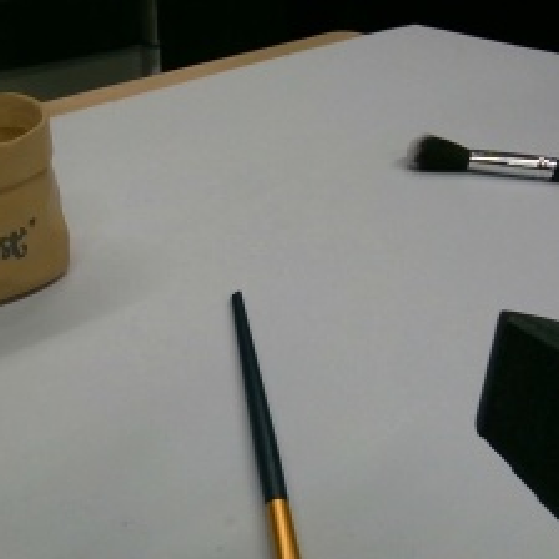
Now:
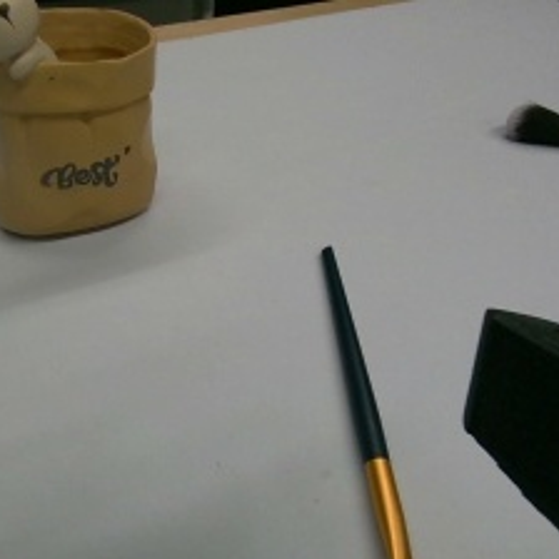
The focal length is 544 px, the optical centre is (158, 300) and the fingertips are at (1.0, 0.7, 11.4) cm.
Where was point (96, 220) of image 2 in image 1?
[12, 291]
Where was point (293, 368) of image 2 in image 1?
[200, 416]
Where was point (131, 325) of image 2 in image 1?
[45, 390]
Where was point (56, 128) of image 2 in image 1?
out of view
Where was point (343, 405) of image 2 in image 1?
[247, 448]
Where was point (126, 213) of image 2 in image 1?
[42, 280]
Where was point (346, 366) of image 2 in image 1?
[250, 408]
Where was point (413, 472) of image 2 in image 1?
[313, 509]
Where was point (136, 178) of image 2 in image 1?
[45, 247]
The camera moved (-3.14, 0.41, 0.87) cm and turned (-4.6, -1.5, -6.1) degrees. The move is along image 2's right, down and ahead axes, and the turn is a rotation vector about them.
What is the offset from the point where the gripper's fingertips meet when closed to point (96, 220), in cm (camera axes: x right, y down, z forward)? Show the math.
Same point in image 1: (12, 291)
Lens distortion: small
With the camera's turn undone = (12, 291) rotated by (4.6, 1.5, 6.1) degrees = (30, 233)
Shift in x = 30 - 96 = -66 px
Pixels from centre = 30 - 158 = -128 px
Depth = (focal length · move right - pixels from centre · move ahead) / shift = (544 · (-3.14) - (-128) · 0.87) / (-66) = (-1708.16 - (-111.36)) / (-66) = -1596.8 / (-66) = 24.2 cm
Right of the camera = (x - centre x) · depth / focal length = (96 - 158) · 24.2 / 544 = -2.8 cm
Down from the camera = (y - centre y) · depth / focal length = (220 - 300) · 24.2 / 544 = -3.6 cm
Offset = (right, down, depth) - fingertips = (-2.8, -3.6, 24.2) - (1.0, 0.7, 11.4) = (-3.8, -4.3, 12.8) cm
Between the fingers? no
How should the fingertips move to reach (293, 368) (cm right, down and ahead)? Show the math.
Same point in image 1: (200, 416)
Lens distortion: small
With the camera's turn undone = (200, 416) rotated by (4.6, 1.5, 6.1) degrees = (204, 376)
Shift in x = 204 - 293 = -89 px
Pixels from centre = 204 - 158 = 46 px
Depth = (focal length · move right - pixels from centre · move ahead) / shift = (544 · (-3.14) - 46 · 0.87) / (-89) = (-1708.16 - 40.02) / (-89) = -1748.18 / (-89) = 19.6 cm
Right of the camera = (x - centre x) · depth / focal length = (293 - 158) · 19.6 / 544 = 4.9 cm
Down from the camera = (y - centre y) · depth / focal length = (368 - 300) · 19.6 / 544 = 2.5 cm
Offset = (right, down, depth) - fingertips = (4.9, 2.5, 19.6) - (1.0, 0.7, 11.4) = (3.9, 1.8, 8.2) cm
Between the fingers? no
